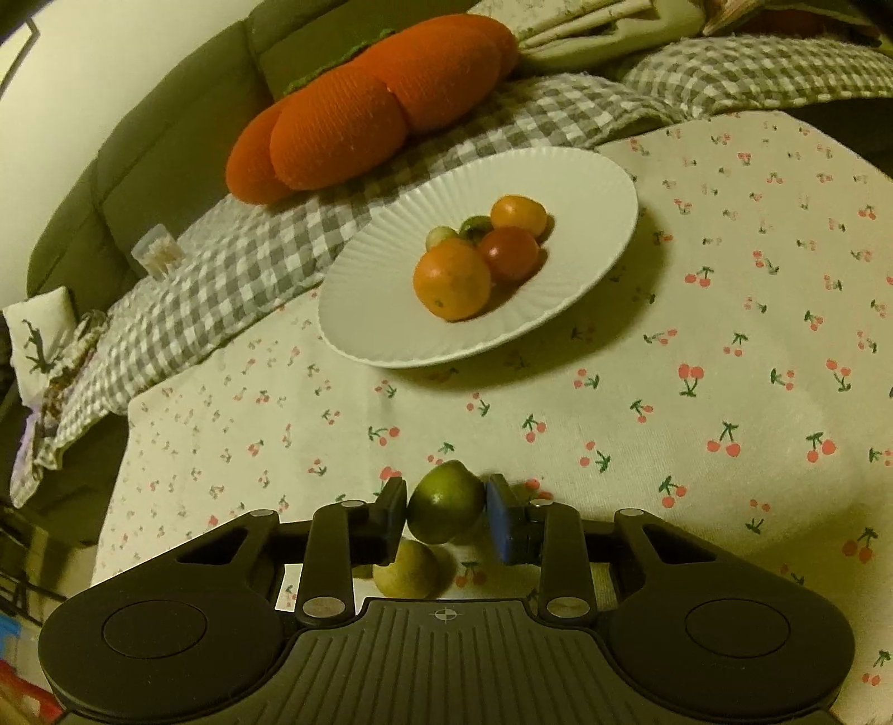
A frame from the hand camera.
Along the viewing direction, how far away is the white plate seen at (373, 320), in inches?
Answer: 9.9 in
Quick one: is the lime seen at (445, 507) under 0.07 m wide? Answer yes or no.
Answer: yes
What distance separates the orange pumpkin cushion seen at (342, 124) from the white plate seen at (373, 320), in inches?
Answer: 7.4 in
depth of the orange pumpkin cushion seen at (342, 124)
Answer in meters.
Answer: 0.292 m
